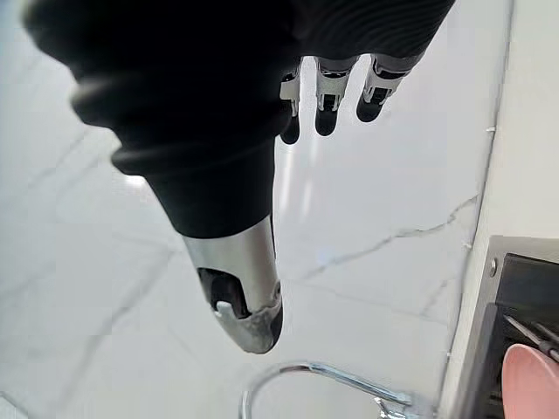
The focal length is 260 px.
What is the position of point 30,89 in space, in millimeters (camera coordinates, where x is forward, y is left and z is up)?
(720, 679, 367)

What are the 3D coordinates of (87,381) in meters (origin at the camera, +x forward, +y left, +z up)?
(0.566, 0.403, -0.349)

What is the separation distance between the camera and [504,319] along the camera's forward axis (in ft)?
1.191

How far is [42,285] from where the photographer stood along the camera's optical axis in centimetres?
62.7

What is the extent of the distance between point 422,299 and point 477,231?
168 mm

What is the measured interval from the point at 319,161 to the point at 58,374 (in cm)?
77.5

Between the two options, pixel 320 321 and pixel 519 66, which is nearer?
pixel 519 66

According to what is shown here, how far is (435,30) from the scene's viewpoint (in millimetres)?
94

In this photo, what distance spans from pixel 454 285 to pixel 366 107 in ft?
1.578

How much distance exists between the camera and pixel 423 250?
537 millimetres

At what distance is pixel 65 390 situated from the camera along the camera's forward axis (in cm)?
57.9

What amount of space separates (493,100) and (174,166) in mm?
658

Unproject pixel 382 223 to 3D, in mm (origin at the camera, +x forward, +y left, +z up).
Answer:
(567, -235, -7)

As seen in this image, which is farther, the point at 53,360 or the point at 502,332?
the point at 53,360

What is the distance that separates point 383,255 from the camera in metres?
0.558

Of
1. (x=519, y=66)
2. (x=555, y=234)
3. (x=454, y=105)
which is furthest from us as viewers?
(x=454, y=105)

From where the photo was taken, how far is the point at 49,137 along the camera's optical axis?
67.2 centimetres

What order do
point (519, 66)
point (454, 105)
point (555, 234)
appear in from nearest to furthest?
point (555, 234) < point (519, 66) < point (454, 105)

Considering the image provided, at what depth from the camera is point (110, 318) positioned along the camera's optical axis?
569 millimetres

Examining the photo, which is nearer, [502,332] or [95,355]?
[502,332]

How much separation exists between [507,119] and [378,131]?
223 millimetres

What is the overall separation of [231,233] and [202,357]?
0.528 meters

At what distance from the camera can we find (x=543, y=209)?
0.306m
